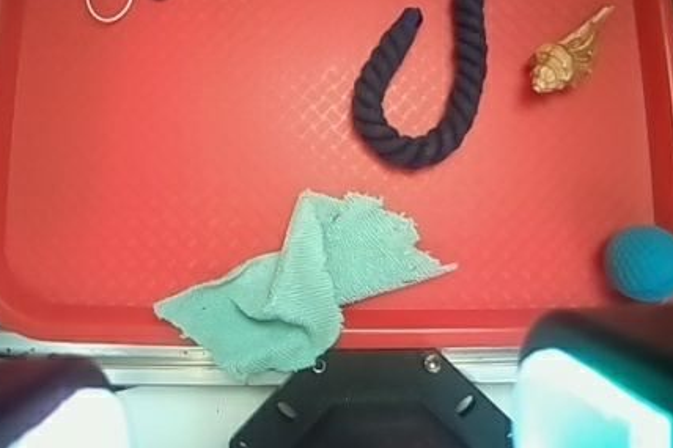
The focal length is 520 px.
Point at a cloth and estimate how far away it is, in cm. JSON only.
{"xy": [299, 283], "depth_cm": 28.1}
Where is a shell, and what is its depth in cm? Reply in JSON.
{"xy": [565, 58], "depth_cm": 28.6}
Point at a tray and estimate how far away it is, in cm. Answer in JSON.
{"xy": [165, 186], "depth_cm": 30.4}
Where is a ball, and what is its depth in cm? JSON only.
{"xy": [647, 260], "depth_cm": 26.9}
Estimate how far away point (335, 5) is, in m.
0.318
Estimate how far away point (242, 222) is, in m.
0.302
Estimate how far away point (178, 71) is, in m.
0.312
